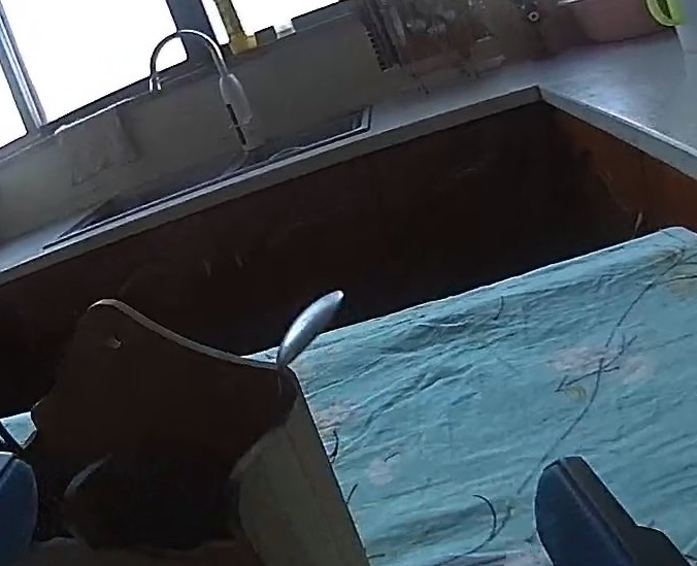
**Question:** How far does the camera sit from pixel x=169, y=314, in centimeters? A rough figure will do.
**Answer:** 136 centimeters

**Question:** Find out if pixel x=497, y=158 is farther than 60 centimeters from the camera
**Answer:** yes

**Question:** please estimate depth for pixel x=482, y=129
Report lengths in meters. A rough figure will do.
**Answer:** 1.17 meters

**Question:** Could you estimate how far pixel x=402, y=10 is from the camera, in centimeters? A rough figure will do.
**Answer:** 142 centimeters

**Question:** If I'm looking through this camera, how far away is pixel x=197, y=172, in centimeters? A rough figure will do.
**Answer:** 156 centimeters

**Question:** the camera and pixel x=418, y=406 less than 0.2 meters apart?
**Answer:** no

